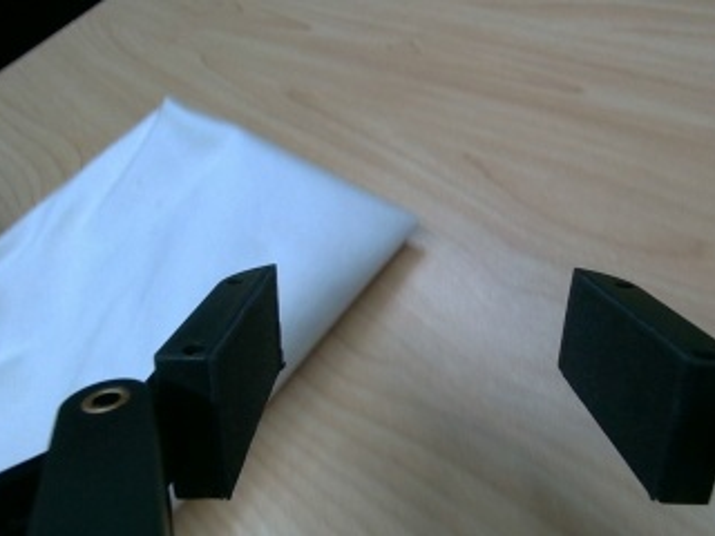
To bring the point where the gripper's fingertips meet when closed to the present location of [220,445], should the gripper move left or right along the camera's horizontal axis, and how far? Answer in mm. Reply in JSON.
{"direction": "left", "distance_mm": 33}

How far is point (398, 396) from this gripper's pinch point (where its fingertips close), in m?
0.059

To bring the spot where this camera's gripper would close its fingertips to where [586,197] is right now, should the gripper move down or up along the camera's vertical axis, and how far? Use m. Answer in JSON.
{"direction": "up", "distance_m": 0.034}

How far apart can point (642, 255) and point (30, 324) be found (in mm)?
245

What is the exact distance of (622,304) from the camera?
0.080 meters

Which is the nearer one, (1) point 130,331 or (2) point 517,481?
(2) point 517,481

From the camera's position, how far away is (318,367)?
175 millimetres

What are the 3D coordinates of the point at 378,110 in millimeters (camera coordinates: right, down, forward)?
(11, -80, 246)

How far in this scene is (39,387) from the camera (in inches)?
7.59

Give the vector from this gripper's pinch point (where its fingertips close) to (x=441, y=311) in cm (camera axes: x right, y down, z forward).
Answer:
(1.7, 0.9, 6.1)

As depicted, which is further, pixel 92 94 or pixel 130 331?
pixel 92 94

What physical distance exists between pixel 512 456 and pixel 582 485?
0.064ft

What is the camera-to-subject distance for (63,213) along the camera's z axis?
0.243 m

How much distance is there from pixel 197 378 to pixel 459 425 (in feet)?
0.334

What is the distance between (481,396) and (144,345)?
4.98 inches

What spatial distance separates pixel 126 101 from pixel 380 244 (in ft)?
0.752

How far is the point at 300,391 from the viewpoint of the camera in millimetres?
171

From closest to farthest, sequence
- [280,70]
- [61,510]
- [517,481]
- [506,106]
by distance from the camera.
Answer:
[61,510] < [517,481] < [506,106] < [280,70]

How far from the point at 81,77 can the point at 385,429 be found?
34.6 cm

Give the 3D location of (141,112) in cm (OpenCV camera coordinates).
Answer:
(-13.3, -9.6, 30.5)

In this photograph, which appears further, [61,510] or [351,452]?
[351,452]

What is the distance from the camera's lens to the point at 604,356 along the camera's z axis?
3.36 inches

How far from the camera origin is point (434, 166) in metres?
0.214

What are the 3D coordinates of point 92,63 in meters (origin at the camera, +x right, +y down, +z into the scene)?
(-0.194, -0.150, 0.362)

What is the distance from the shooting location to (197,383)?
69 millimetres

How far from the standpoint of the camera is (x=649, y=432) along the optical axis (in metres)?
0.073

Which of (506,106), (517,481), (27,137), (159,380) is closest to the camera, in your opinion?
(159,380)
